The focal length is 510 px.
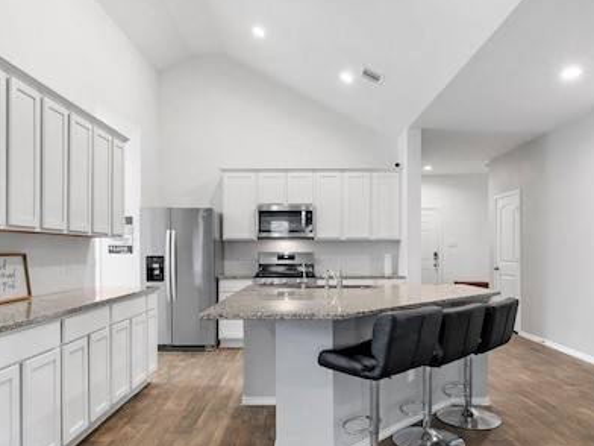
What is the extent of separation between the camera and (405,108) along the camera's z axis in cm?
559

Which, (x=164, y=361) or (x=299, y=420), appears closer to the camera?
(x=299, y=420)

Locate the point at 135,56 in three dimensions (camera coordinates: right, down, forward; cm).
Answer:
(-191, -195, 625)

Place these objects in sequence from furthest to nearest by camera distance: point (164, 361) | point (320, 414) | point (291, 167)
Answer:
point (291, 167) > point (164, 361) > point (320, 414)

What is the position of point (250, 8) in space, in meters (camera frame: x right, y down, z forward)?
(-0.46, -2.13, 5.30)

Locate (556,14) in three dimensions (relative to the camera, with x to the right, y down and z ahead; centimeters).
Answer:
(155, -123, 314)

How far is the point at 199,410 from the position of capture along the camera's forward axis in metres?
3.82

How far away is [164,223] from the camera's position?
6164mm

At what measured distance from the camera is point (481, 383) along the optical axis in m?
3.92

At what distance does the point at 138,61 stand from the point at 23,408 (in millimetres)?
4900

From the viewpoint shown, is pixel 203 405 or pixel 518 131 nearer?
pixel 203 405

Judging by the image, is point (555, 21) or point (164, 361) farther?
point (164, 361)

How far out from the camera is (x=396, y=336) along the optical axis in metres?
2.42

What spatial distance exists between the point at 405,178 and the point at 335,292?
8.67 feet

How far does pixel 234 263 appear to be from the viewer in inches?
271

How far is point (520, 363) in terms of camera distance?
17.2 feet

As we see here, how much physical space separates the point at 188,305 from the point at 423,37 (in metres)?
3.89

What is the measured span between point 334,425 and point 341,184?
13.6 ft

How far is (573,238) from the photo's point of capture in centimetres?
567

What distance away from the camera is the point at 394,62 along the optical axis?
4.77 meters

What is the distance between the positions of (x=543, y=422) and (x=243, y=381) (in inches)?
92.2

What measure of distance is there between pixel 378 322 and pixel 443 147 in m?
5.14

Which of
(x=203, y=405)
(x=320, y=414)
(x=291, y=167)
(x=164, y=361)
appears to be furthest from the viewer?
(x=291, y=167)
